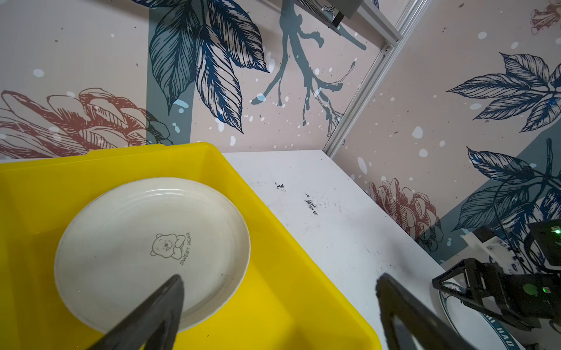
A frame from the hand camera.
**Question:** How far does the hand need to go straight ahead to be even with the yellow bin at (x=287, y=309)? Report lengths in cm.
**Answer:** Still 11cm.

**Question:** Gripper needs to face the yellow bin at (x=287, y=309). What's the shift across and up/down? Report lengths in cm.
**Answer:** Move the gripper 1cm to the right and 21cm down.

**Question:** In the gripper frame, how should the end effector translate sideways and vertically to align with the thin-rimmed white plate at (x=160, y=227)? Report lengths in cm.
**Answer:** Aligning the claw with the thin-rimmed white plate at (x=160, y=227) in the end effector's frame takes 16cm to the left and 10cm down.

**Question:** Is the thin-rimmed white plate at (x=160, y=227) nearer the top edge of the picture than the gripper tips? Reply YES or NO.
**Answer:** YES.

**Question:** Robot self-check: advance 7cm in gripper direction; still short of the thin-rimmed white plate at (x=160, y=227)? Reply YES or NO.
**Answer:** YES

